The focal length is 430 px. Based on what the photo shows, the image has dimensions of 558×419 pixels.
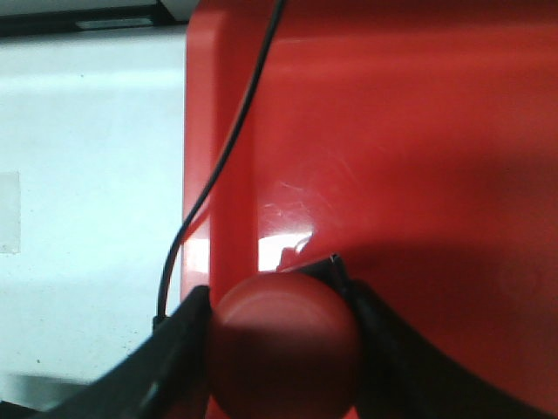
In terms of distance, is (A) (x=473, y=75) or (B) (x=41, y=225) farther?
(B) (x=41, y=225)

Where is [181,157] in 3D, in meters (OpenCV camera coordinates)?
(-0.045, -0.020, 0.207)

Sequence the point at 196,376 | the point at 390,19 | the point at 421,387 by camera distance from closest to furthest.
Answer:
the point at 421,387, the point at 196,376, the point at 390,19

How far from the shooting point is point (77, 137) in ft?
0.71

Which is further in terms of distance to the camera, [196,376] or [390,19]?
[390,19]

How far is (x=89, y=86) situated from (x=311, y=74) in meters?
0.11

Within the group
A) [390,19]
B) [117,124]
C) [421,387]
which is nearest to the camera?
[421,387]

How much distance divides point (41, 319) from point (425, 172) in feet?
0.64

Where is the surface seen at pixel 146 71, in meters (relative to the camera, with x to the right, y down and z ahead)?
(-0.064, -0.063, 0.213)

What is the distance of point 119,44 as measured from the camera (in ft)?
0.71

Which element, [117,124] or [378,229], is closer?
[378,229]

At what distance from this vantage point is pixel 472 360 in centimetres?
18.4

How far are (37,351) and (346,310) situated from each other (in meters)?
0.18

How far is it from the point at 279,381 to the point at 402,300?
0.11 m

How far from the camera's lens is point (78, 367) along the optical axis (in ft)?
0.68

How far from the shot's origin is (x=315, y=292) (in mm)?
95

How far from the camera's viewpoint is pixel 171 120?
0.21 m

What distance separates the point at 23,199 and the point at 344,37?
0.17 m

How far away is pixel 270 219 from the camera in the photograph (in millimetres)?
198

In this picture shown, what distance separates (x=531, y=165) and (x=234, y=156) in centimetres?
12.8

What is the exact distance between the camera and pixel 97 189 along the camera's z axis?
21.2cm

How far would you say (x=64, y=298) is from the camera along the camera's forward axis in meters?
0.21

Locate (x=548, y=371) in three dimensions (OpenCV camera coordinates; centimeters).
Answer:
(11.3, 7.1, 18.0)
